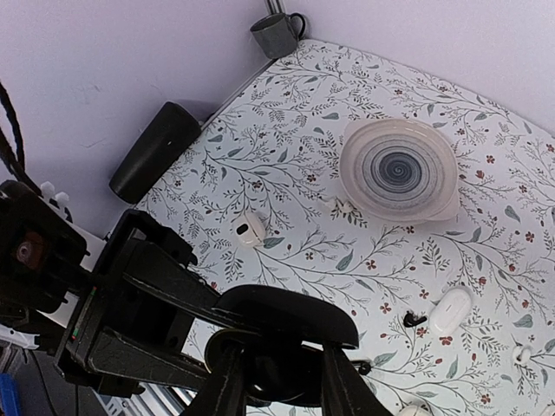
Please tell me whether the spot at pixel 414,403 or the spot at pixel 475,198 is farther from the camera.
The spot at pixel 475,198
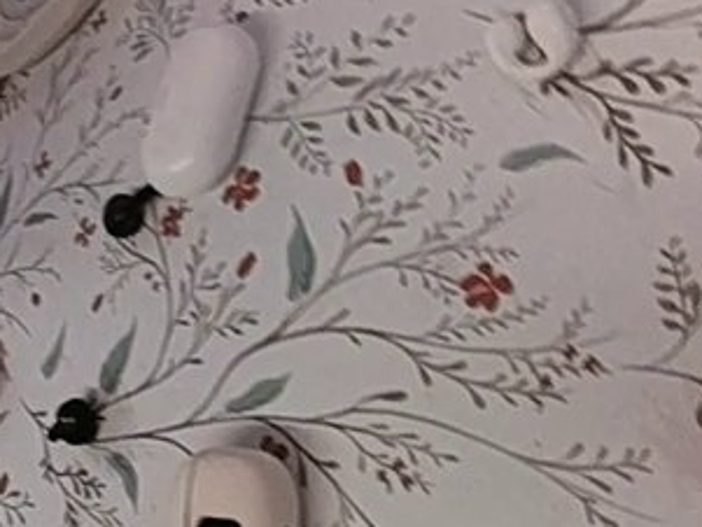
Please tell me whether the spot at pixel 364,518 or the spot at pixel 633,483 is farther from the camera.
The spot at pixel 364,518
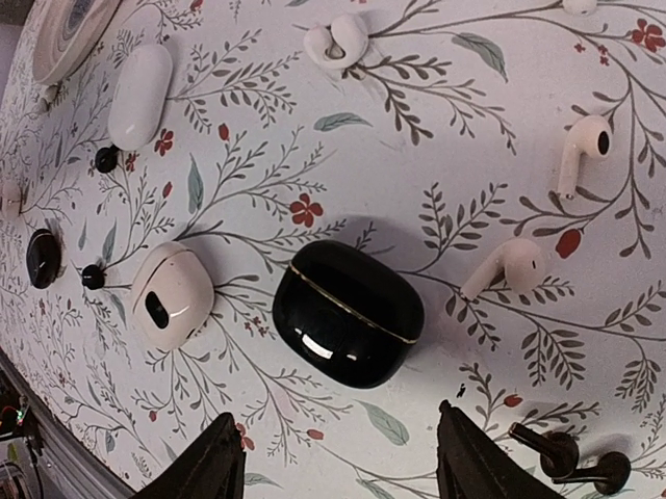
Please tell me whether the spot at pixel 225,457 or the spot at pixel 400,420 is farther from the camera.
The spot at pixel 400,420
